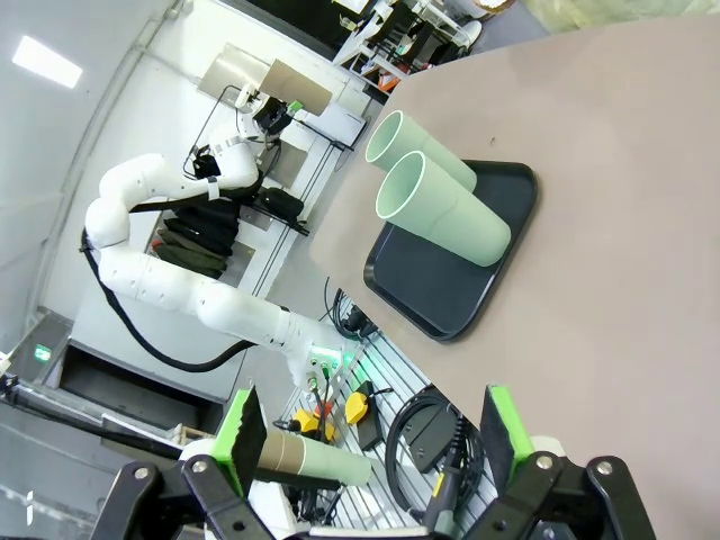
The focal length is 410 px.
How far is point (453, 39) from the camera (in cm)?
278.0
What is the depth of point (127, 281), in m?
0.768
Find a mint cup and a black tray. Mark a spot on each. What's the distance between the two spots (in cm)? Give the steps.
Mint cup: at (419, 199), depth ~ 41.7 cm
Black tray: at (435, 287), depth ~ 58.7 cm
Difference across the image ~ 10.5 cm
Depth difference = 58.7 - 41.7 = 17.0 cm
Distance = sqrt(difference across the image**2 + depth difference**2) = sqrt(10.5**2 + 17.0**2) = 20.0 cm
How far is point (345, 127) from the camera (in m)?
4.125
